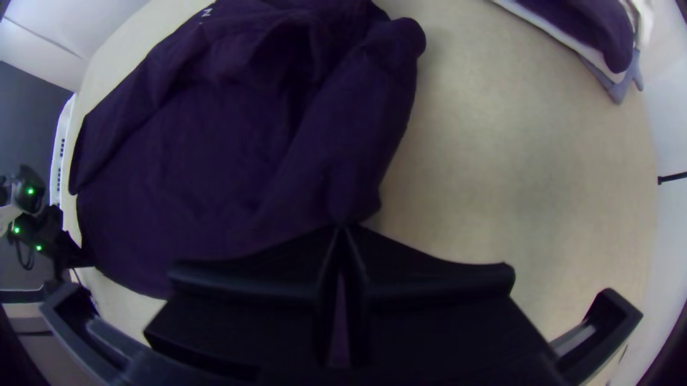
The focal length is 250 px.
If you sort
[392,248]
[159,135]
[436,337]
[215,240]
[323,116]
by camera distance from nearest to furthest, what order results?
1. [436,337]
2. [392,248]
3. [323,116]
4. [215,240]
5. [159,135]

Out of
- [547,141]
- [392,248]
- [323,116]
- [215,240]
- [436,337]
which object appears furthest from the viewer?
[215,240]

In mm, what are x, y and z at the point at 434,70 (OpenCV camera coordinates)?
(69, -71, 169)

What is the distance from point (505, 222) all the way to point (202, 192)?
0.240 metres

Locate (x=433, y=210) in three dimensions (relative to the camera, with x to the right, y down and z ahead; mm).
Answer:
(59, 31, 155)

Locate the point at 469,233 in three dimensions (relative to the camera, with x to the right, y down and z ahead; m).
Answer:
(0.085, 0.047, 0.147)

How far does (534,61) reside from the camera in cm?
15.0

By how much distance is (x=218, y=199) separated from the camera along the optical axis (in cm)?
18.3

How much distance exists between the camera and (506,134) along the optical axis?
0.493 ft

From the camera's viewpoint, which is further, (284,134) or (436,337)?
(284,134)

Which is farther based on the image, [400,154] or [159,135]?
[159,135]

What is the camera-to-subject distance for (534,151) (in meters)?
0.143

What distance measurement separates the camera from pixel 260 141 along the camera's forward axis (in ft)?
0.591

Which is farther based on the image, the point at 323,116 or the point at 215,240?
the point at 215,240

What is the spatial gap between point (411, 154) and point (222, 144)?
0.149 metres

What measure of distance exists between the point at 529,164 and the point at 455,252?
0.085 meters

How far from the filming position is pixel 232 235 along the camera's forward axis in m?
0.175

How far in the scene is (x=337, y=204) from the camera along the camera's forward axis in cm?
11.6

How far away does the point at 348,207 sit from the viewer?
11.5cm

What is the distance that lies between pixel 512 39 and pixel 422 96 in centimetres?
10.8

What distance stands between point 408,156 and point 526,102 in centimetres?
10.8

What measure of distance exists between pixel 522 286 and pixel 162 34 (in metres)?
0.527

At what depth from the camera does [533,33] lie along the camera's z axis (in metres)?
0.153
